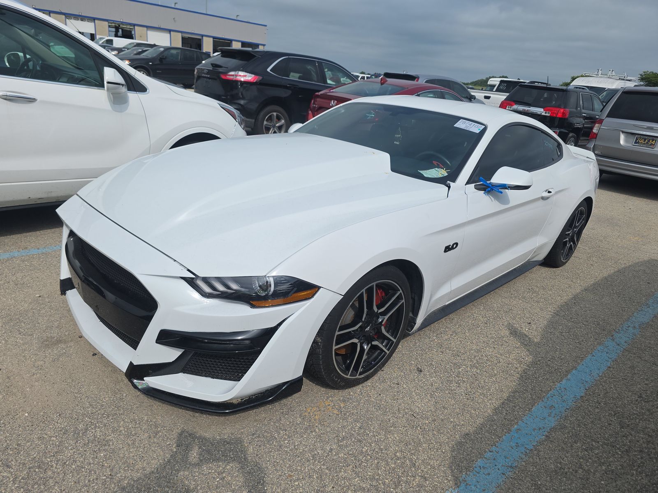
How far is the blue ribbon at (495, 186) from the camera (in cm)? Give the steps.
Edges: (479, 180), (507, 188)
True span ≈ 16.6 cm
Apparent span = √((507 − 479)² + (188 − 180)²) = 29 px
Focal length ≈ 440 px
Distance from the camera = focal length × true span ÷ apparent span = 440 × 16.6 ÷ 29 = 251.9 cm
